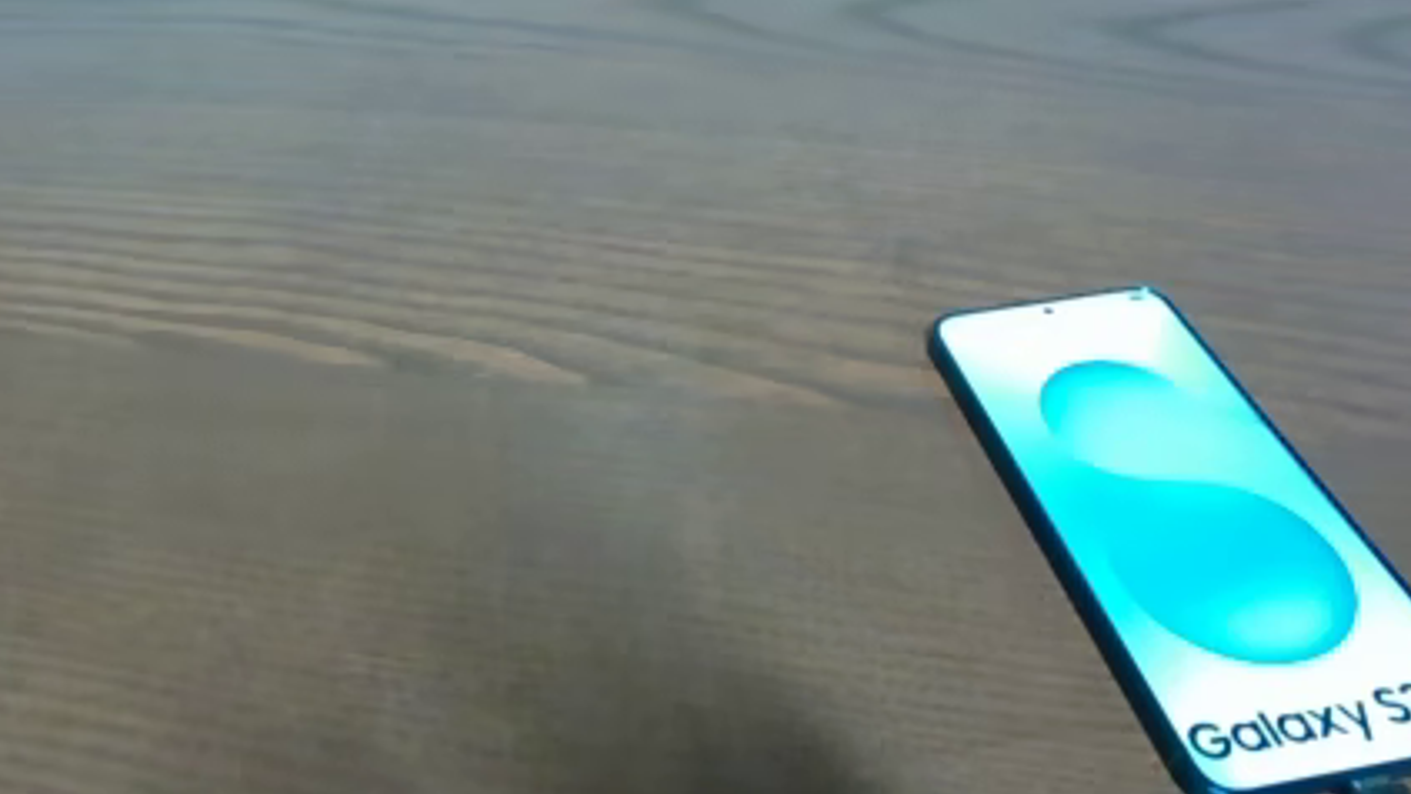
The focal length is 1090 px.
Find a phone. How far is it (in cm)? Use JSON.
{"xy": [1289, 668], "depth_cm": 24.0}
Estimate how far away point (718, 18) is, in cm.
46.5
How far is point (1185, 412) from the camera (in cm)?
29.2
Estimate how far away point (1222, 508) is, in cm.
27.0
